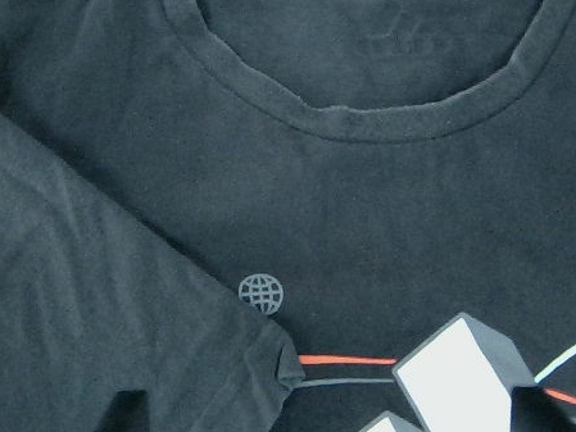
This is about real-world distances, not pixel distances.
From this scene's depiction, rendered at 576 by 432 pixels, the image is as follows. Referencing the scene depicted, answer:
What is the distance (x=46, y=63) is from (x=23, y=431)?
0.15m

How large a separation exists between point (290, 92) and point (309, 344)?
110 millimetres

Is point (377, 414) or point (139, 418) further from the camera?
point (377, 414)

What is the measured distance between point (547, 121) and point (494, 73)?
0.03 metres

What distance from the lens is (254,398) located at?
22.1 cm

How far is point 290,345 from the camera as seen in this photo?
22.7 centimetres

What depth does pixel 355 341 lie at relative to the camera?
23.5cm

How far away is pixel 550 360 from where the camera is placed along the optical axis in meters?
0.24

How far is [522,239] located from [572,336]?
1.67 inches

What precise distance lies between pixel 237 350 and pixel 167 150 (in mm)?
89

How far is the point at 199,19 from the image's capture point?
27.0cm

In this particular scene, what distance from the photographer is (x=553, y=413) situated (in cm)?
12.0

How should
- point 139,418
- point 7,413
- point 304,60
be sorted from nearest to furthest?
1. point 139,418
2. point 7,413
3. point 304,60

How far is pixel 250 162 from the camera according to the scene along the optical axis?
255 mm

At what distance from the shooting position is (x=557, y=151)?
0.27m

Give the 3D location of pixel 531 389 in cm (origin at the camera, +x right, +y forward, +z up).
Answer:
(5.2, 12.9, -3.7)

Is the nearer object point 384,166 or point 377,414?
point 377,414

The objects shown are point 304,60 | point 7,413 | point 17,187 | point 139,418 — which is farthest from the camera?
point 304,60

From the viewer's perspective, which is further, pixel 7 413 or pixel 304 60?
pixel 304 60

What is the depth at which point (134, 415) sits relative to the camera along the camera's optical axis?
0.404ft

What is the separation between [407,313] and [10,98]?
0.19m

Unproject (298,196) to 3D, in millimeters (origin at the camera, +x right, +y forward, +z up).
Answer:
(4, 252, 8)

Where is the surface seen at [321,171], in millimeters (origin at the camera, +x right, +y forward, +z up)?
(14, 256, 19)
